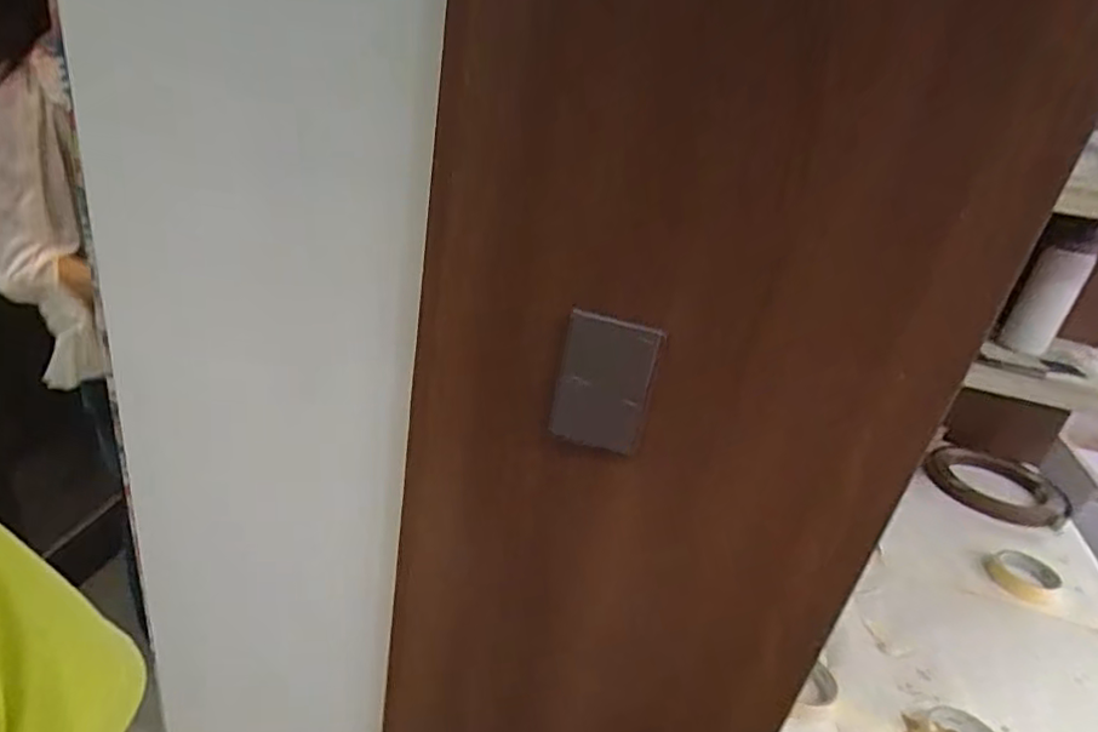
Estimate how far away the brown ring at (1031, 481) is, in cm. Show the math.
Edges: (923, 467), (1071, 509)
Real size ≈ 28.8 cm
Size in pixels = √((1071 - 923)² + (509 - 467)²) = 154 px
Focal length ≈ 700 px
Distance = focal length · real size / size in pixels = 700 · 28.8 / 154 = 130.9 cm
